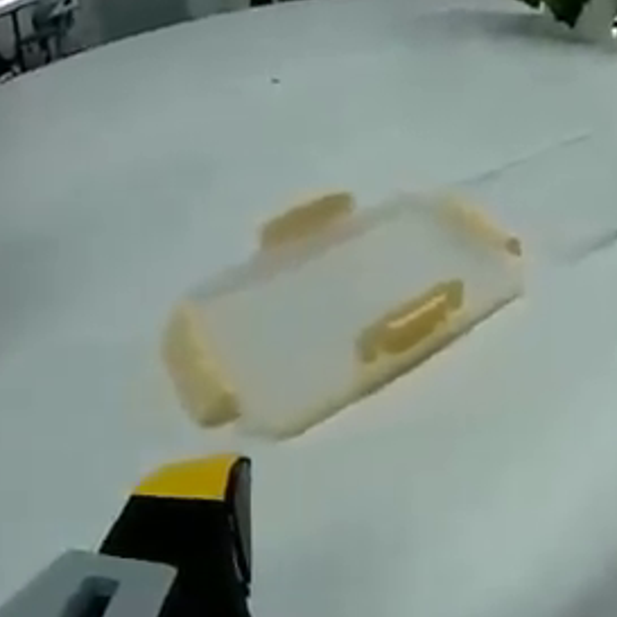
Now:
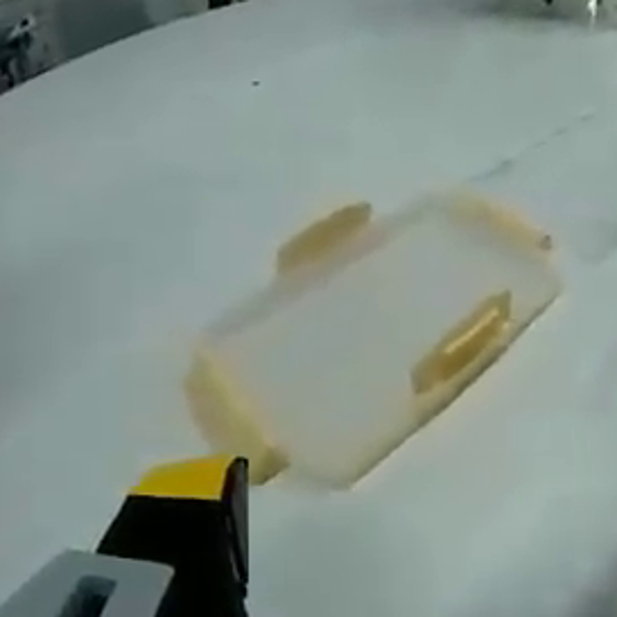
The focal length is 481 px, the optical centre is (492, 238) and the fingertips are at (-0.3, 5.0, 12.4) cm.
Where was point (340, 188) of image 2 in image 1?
[333, 181]
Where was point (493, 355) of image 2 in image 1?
[446, 339]
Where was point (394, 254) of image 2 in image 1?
[369, 243]
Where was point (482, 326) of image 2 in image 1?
[428, 309]
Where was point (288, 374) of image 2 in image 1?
[255, 336]
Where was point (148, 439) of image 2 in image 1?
[124, 382]
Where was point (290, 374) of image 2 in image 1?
[257, 337]
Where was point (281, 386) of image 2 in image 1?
[247, 346]
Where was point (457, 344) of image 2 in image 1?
[402, 322]
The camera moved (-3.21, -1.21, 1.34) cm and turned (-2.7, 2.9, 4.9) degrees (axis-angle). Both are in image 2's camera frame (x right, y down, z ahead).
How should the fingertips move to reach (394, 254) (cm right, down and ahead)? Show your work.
Match in image 1: (369, 243)
Lens distortion: small
Without the rotation = (369, 243) rotated by (2.7, -2.9, -4.9) degrees = (343, 232)
Shift in x = 343 - 394 = -51 px
Pixels from centre = 343 - 492 = -149 px
Depth = (focal length · move right - pixels from centre · move ahead) / shift = (481 · (-3.21) - (-149) · 1.34) / (-51) = (-1544.01 - (-199.66)) / (-51) = -1344.35 / (-51) = 26.4 cm
Right of the camera = (x - centre x) · depth / focal length = (394 - 492) · 26.4 / 481 = -5.4 cm
Down from the camera = (y - centre y) · depth / focal length = (254 - 238) · 26.4 / 481 = 0.9 cm
Offset = (right, down, depth) - fingertips = (-5.4, 0.9, 26.4) - (-0.3, 5.0, 12.4) = (-5.1, -4.1, 14.0) cm
Between the fingers? no
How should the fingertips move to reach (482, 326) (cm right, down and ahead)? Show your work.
Match in image 1: (428, 309)
Lens distortion: small
Without the rotation = (428, 309) rotated by (2.7, -2.9, -4.9) degrees = (409, 293)
Shift in x = 409 - 482 = -73 px
Pixels from centre = 409 - 492 = -83 px
Depth = (focal length · move right - pixels from centre · move ahead) / shift = (481 · (-3.21) - (-83) · 1.34) / (-73) = (-1544.01 - (-111.22)) / (-73) = -1432.79 / (-73) = 19.6 cm
Right of the camera = (x - centre x) · depth / focal length = (482 - 492) · 19.6 / 481 = -0.4 cm
Down from the camera = (y - centre y) · depth / focal length = (326 - 238) · 19.6 / 481 = 3.6 cm
Offset = (right, down, depth) - fingertips = (-0.4, 3.6, 19.6) - (-0.3, 5.0, 12.4) = (-0.1, -1.4, 7.2) cm
Between the fingers? no
